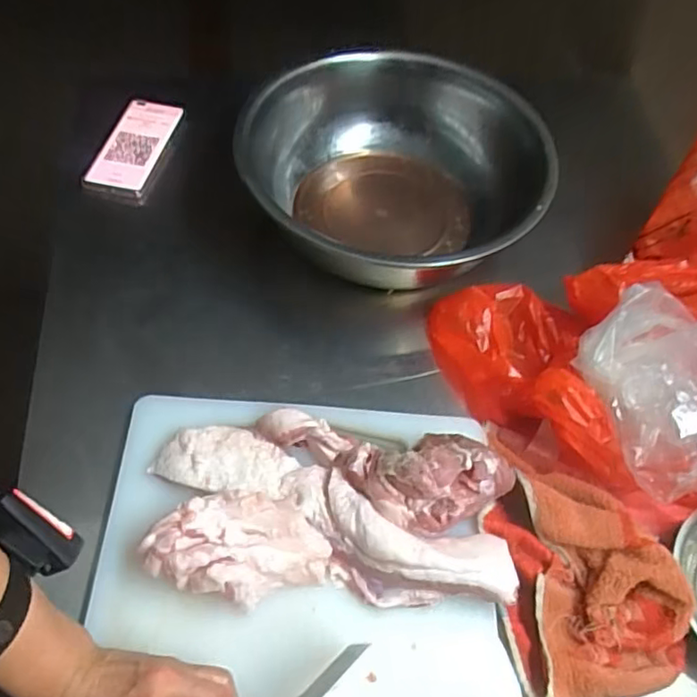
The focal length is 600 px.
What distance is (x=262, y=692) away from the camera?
1.482ft

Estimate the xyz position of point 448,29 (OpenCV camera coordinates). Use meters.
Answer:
(0.110, -0.351, 0.709)

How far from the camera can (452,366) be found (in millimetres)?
642

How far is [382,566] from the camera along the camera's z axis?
0.482 metres

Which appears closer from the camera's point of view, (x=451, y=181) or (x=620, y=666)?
(x=620, y=666)

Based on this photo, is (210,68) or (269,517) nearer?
(269,517)

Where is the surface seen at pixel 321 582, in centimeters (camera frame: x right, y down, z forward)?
(-2.3, 19.3, 48.2)

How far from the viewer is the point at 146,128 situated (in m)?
0.778

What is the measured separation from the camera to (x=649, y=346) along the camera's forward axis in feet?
1.669

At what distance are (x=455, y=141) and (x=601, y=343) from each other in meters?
0.352

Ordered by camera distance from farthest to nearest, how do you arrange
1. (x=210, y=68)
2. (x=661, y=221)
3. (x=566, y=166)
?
(x=566, y=166) > (x=210, y=68) > (x=661, y=221)

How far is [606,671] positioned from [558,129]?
80.8 centimetres

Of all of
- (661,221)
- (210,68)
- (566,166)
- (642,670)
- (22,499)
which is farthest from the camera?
(566,166)

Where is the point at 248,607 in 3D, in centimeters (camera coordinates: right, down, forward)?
(-8.1, 21.0, 47.0)

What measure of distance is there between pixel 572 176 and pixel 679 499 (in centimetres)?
70.9

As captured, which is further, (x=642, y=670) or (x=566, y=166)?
(x=566, y=166)

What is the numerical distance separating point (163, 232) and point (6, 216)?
150mm

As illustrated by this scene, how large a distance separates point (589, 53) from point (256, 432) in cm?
71.2

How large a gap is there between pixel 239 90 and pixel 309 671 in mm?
635

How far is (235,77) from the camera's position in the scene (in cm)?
71.6

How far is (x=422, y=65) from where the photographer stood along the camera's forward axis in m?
0.726

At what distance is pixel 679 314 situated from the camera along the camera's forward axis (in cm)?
51.5

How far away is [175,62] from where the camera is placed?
0.704m
